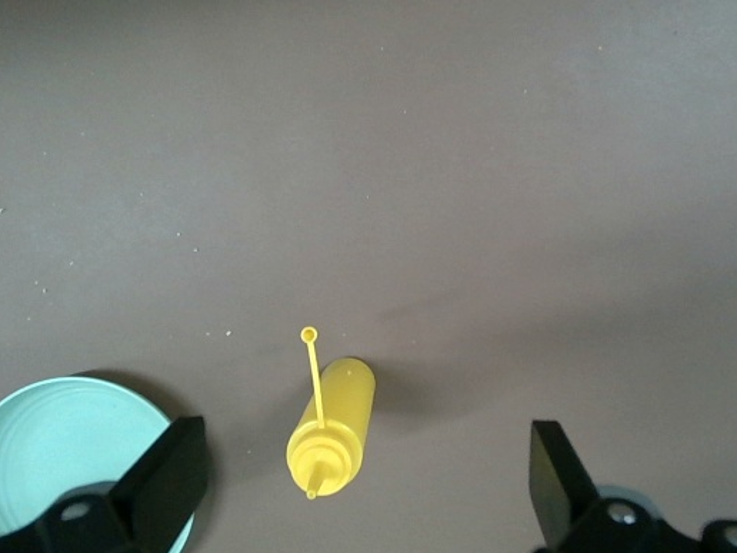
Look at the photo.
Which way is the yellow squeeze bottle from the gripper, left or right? left
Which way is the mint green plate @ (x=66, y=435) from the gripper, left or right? left
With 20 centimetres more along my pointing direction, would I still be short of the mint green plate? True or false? true
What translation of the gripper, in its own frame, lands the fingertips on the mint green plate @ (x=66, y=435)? 28.6 centimetres to the left, 15.3 centimetres down, 30.0 centimetres forward
